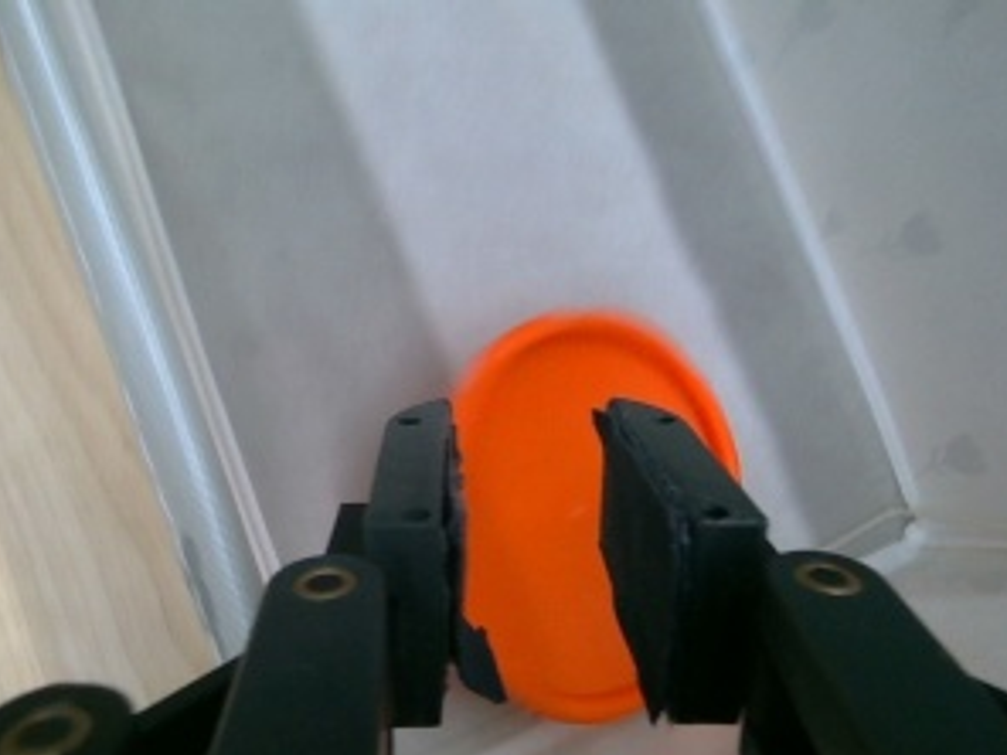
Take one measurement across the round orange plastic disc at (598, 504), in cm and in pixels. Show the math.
Physical span ≈ 15.6 cm
Edges: (589, 313), (609, 720)
Apparent span = √((609 - 589)² + (720 - 313)²) = 407 px
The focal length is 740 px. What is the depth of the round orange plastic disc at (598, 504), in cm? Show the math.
Distance = focal length × physical span / apparent span = 740 × 15.6 / 407 = 28.4 cm
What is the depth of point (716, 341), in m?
0.325
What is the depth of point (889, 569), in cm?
32.1
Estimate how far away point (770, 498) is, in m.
0.322
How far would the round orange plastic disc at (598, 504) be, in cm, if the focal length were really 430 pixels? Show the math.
Distance = focal length × physical span / apparent span = 430 × 15.6 / 407 = 16.5 cm
